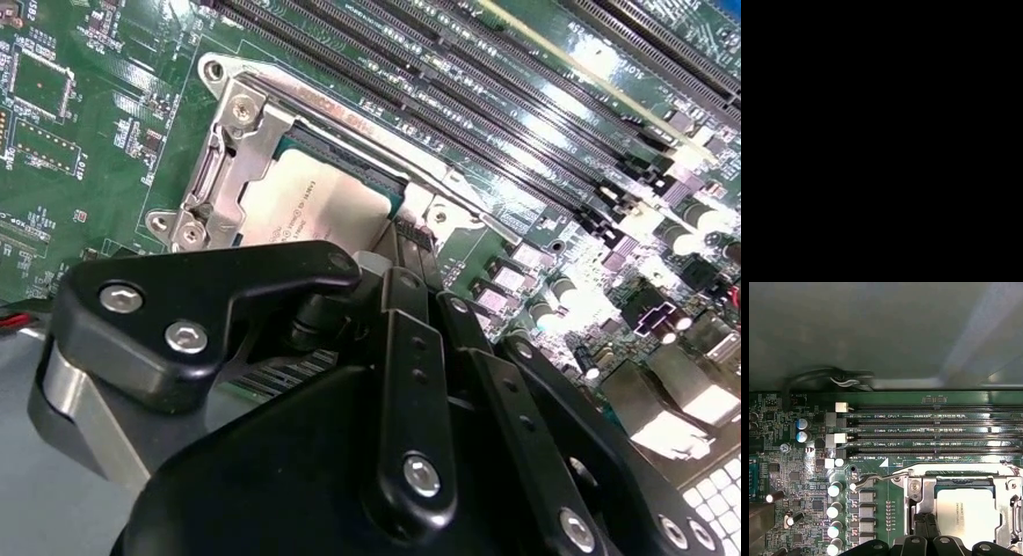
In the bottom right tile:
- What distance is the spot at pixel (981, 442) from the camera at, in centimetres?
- Roughly 15.8 cm
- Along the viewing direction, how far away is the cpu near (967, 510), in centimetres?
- Roughly 15.0 cm
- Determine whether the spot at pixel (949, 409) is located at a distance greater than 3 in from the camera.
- Yes
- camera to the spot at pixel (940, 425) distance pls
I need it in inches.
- Roughly 6.3 in
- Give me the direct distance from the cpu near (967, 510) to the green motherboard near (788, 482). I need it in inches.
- Roughly 5.1 in
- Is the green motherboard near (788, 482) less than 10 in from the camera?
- Yes
